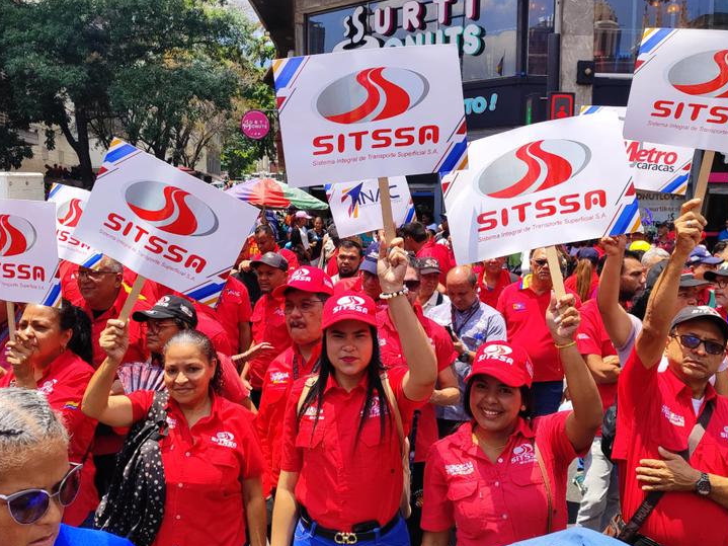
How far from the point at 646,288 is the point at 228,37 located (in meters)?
21.1

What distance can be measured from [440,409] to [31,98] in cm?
2083

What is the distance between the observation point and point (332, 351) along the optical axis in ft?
10.4

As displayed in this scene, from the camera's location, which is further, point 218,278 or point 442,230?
point 442,230

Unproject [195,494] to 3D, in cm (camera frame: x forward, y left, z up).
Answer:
(318, 71, -93)

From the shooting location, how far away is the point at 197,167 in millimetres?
64617

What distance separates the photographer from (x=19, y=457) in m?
1.66

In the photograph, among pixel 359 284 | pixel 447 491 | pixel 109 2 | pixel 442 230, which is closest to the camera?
pixel 447 491

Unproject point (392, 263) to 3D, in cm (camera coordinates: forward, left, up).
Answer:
(304, -11, 4)

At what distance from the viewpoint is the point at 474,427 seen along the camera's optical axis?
311 centimetres

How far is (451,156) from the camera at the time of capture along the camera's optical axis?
370 centimetres

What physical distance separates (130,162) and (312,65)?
1.07 m

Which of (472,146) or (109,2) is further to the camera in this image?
(109,2)

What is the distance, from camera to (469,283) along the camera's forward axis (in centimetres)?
584

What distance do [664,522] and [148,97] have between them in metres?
20.9

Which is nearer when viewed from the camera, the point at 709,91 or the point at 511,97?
the point at 709,91

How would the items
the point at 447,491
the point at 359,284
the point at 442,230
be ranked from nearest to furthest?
the point at 447,491
the point at 359,284
the point at 442,230

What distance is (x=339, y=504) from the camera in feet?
9.94

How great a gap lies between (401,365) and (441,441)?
4.29 ft

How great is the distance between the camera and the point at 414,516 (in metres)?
4.15

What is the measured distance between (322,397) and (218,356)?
0.68 metres

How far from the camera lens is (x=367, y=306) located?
125 inches

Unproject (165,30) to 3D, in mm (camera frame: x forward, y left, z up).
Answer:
(22729, 5982, 7295)
